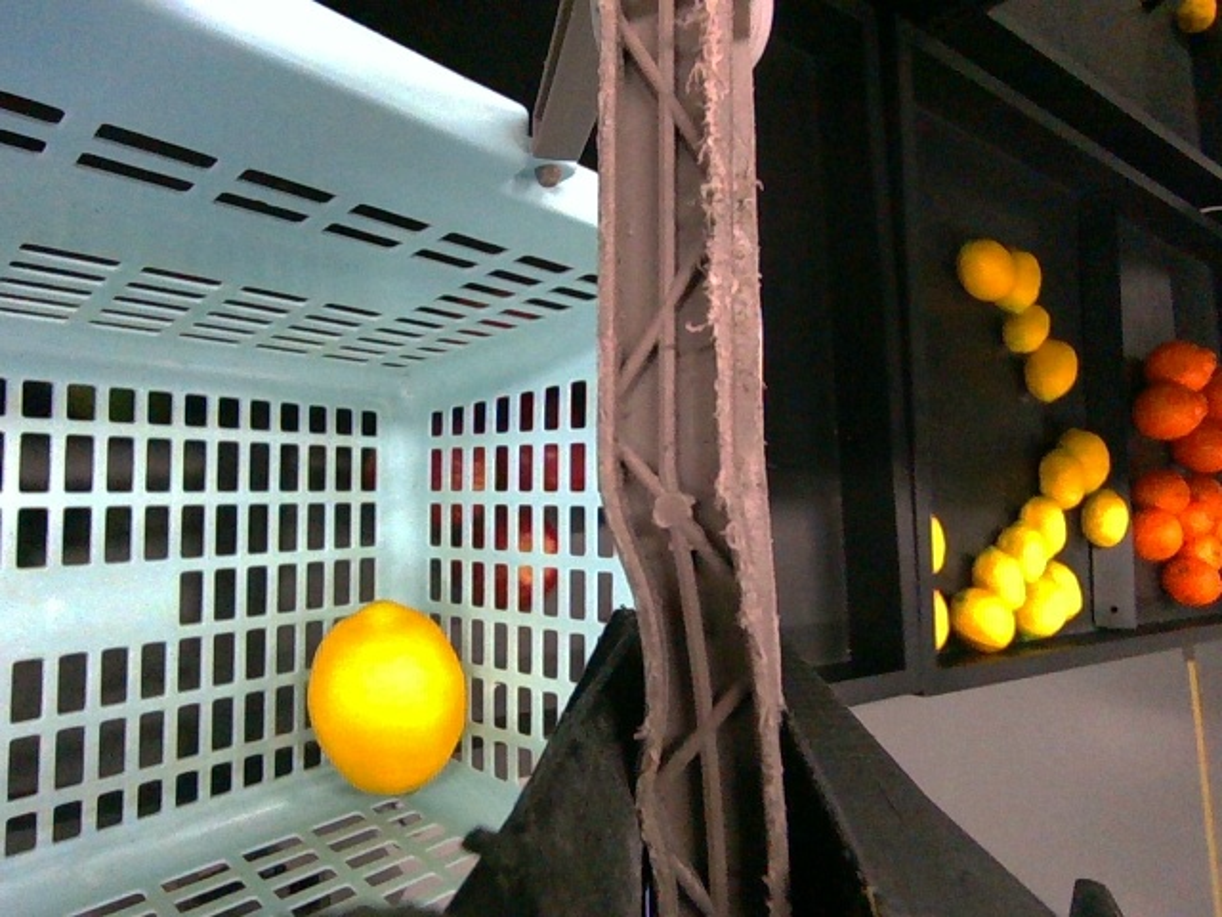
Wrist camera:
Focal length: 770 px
I need the actual distance from the bright-yellow oval lemon at (388, 698) to the basket at (191, 476), not the on-screen one. (in cm) Number only. -> 12.3
How far should the jaws open to grab the bright-yellow oval lemon? (in cm) Number only. -> 6.7
Which object, the basket or the handle, has more distance to the camera? -> basket
Along the viewing direction, how far away is the bright-yellow oval lemon? (in cm) Number only. -> 31.1
